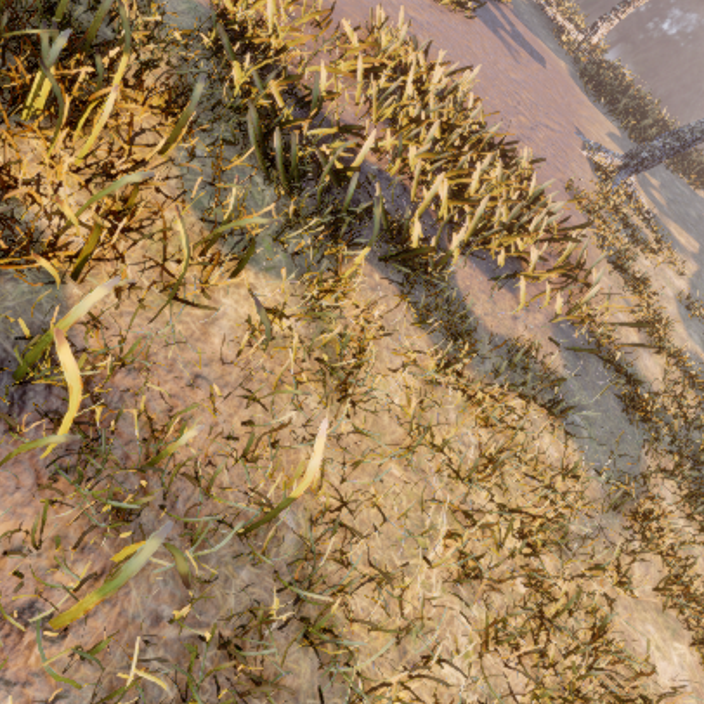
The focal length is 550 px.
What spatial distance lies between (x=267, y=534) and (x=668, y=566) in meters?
5.52

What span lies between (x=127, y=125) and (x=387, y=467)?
3817 mm

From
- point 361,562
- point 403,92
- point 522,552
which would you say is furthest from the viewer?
point 403,92

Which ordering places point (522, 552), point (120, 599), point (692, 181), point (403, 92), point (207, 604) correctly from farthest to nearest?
point (692, 181) > point (403, 92) > point (522, 552) > point (207, 604) > point (120, 599)

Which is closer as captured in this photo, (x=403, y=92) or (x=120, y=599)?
(x=120, y=599)

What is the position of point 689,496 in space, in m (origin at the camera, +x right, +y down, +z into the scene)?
(4.81, 2.00, 8.43)

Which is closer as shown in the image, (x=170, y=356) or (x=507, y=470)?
(x=170, y=356)

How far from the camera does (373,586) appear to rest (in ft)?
14.3

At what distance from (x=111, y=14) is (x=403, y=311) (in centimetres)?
463

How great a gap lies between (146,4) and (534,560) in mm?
7166

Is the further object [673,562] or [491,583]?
[673,562]

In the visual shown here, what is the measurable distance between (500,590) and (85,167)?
476 centimetres

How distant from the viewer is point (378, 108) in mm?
8544

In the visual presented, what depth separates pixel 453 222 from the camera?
26.2ft

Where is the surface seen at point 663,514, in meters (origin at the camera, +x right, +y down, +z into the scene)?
(3.88, 1.96, 7.38)

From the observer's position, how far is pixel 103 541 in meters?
3.25

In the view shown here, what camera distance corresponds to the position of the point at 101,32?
5351 millimetres

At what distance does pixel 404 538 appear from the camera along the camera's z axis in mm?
4793

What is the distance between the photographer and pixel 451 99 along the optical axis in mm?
9959

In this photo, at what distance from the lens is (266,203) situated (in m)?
5.75

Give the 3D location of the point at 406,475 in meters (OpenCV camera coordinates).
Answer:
(0.48, 1.07, 5.16)

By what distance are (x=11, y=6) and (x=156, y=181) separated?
6.30 feet

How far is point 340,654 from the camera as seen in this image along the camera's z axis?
3.80m
